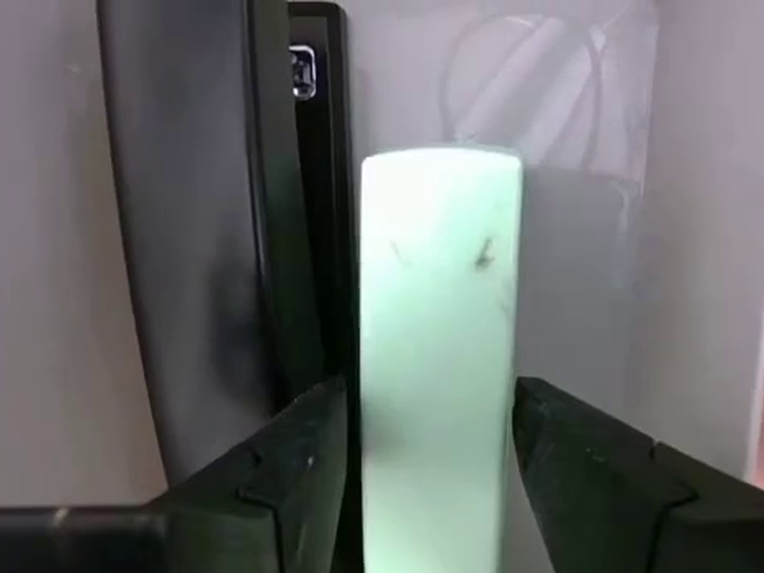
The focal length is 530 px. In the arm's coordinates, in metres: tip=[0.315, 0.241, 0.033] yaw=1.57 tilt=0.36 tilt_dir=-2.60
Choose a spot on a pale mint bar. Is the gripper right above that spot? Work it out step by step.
Pale mint bar: at (439, 360)
Spot straight below the gripper: (426, 393)
Offset right in the image ~ 0.004 m
Offset up in the image ~ 0.009 m
Image right, in the arm's axes = (cos(yaw), sin(yaw)) = (cos(1.57), sin(1.57)) = (0.001, 1.000)
Image up, in the arm's axes = (-sin(yaw), cos(yaw)) = (-1.000, 0.001)
Move = offset right * image right + offset up * image up = 0.004 * (0.001, 1.000) + 0.009 * (-1.000, 0.001) = (-0.009, 0.004) m
Target = tip + move = (0.315, 0.241) + (-0.009, 0.004) = (0.306, 0.245) m
Distance to move = sqrt((-0.009)**2 + 0.004**2) = 0.010 m
Lined up (within 0.02 m)? 0.010 < 0.02, so yes
